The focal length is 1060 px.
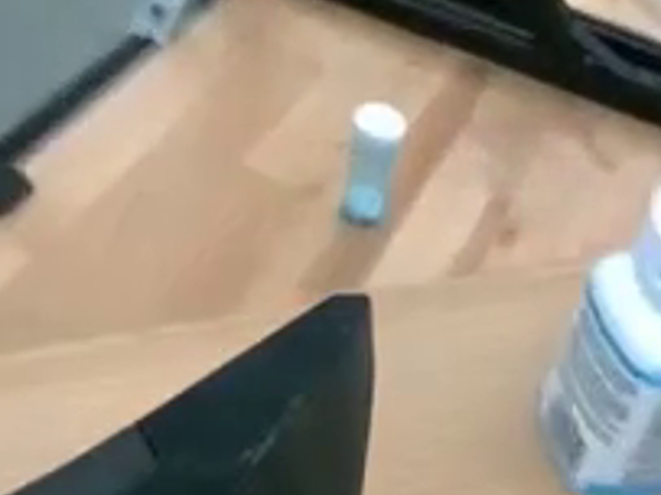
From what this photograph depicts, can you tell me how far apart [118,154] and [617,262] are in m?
0.363

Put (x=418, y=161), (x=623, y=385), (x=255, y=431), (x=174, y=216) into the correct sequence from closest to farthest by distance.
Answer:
(x=255, y=431)
(x=623, y=385)
(x=174, y=216)
(x=418, y=161)

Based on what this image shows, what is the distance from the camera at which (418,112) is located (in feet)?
2.052

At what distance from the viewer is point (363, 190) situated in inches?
21.28

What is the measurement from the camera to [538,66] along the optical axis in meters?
0.664

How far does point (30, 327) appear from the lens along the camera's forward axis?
1.573ft

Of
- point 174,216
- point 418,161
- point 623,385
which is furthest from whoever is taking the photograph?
point 418,161

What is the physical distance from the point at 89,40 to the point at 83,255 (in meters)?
1.564

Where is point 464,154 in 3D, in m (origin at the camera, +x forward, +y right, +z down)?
(0.604, 0.078, -0.054)

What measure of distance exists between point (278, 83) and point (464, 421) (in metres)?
0.375

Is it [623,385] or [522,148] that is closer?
[623,385]

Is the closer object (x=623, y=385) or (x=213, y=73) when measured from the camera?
(x=623, y=385)

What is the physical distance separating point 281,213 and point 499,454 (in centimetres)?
28.5

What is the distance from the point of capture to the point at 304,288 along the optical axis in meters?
0.515

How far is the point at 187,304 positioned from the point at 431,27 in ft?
0.910

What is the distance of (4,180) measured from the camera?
52.9 cm

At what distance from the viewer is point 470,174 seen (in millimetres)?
593

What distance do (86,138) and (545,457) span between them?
0.358 meters

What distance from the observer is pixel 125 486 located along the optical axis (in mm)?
69

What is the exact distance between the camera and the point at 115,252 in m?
0.517

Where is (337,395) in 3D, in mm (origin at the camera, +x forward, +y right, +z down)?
(90, 1, 12)

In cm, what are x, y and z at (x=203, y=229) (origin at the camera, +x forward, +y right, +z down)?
(53.5, -6.0, -1.0)
